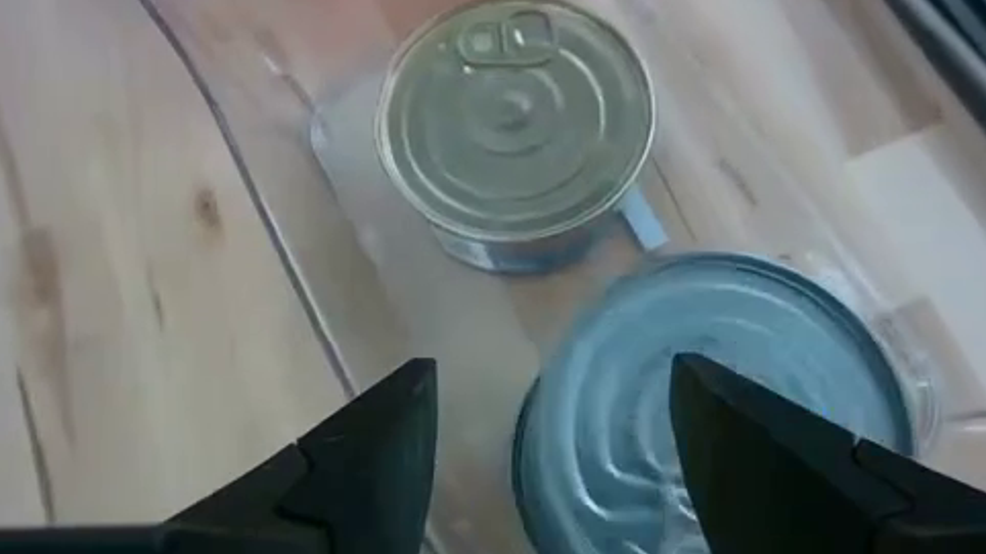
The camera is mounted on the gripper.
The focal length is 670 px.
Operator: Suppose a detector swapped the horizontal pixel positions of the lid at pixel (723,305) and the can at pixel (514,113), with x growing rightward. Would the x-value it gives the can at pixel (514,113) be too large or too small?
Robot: too large
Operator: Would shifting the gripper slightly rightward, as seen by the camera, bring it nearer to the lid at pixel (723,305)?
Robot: yes
